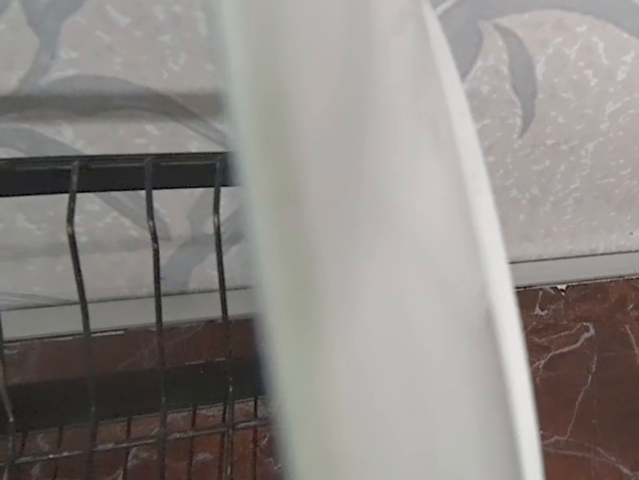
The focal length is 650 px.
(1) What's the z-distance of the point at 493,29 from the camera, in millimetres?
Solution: approximately 367 mm
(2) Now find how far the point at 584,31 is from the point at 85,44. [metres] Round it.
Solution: approximately 0.28 m
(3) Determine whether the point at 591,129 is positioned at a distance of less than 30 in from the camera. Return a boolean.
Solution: true
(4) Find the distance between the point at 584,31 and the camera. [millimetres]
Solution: approximately 368 mm
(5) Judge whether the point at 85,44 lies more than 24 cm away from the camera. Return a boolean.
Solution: true
